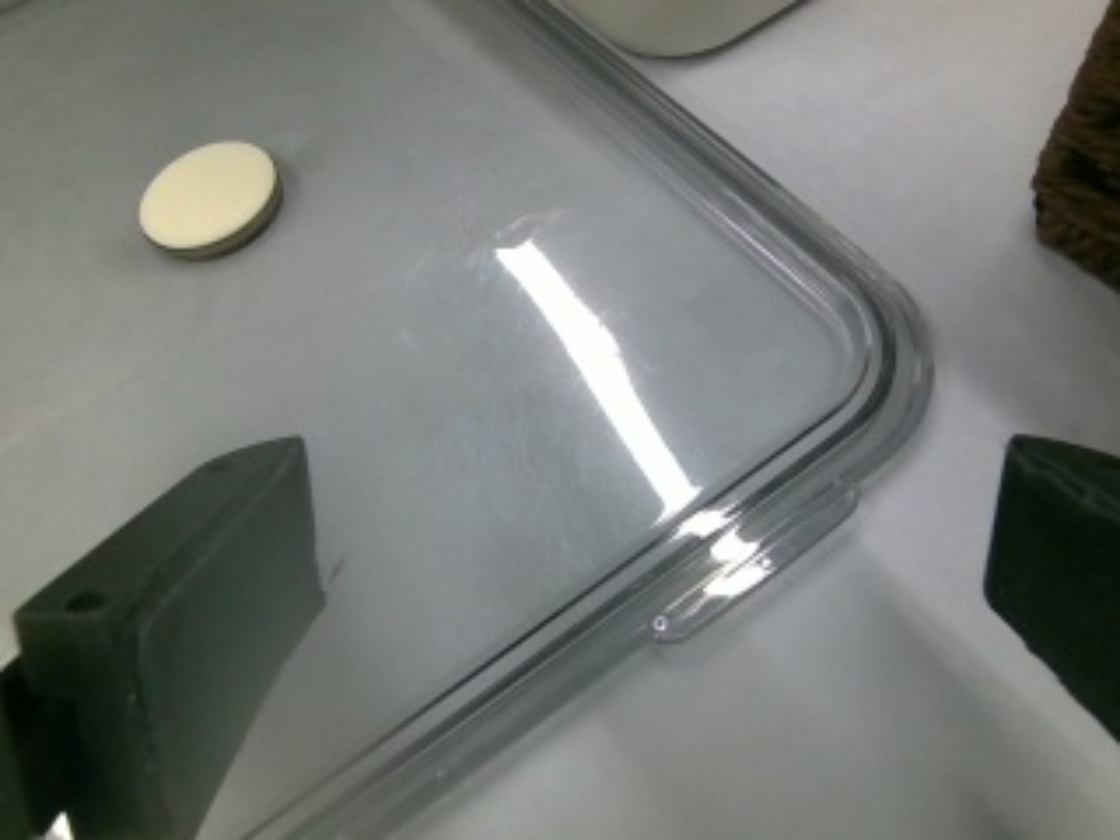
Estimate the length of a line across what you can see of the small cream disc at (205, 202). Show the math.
Real size ≈ 3.6 cm
Endpoints: (144, 234), (278, 166)
Apparent size = √((278 - 144)² + (234 - 166)²) = 150 px
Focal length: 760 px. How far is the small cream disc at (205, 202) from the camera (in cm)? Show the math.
Depth = focal length × real size / apparent size = 760 × 3.6 / 150 = 18.2 cm
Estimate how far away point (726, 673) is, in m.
0.119
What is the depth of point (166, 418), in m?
0.160
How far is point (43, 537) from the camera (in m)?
0.150
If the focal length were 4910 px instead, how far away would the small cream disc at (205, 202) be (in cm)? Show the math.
Depth = focal length × real size / apparent size = 4910 × 3.6 / 150 = 117.8 cm
